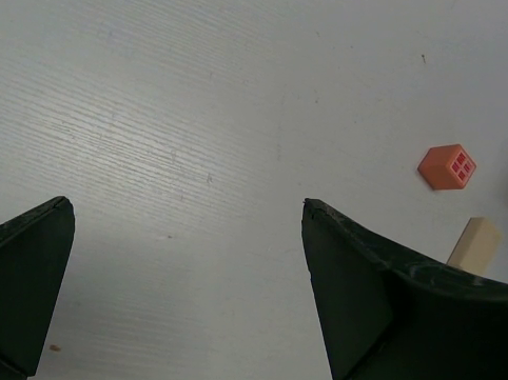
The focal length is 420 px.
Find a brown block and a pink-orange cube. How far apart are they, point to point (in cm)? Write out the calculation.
Brown block: pixel (476, 246), depth ≈ 38.9 cm
Pink-orange cube: pixel (446, 167), depth ≈ 36.3 cm
Offset in the image plane ≈ 8.8 cm
Depth offset = 38.9 − 36.3 = 2.6 cm
Distance = √(offset in the image plane² + depth offset²) = √(8.8² + 2.6²) = 9.2 cm
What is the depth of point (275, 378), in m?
0.315
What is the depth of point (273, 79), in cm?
33.9
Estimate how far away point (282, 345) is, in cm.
32.0
